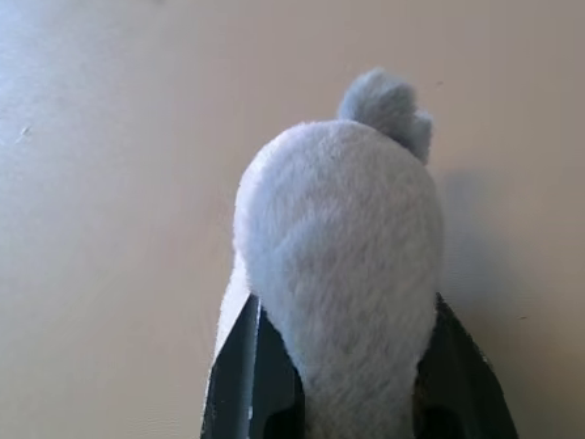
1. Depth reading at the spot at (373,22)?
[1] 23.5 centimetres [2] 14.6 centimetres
1
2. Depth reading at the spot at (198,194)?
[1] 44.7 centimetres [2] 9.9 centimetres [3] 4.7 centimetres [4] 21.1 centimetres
4
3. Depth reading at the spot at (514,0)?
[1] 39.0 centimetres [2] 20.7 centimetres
2
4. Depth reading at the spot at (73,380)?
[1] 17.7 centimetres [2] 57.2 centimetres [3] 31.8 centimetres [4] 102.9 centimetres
1
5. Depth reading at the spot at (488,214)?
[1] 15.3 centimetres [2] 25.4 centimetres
1
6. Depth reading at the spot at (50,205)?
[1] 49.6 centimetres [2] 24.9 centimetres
2
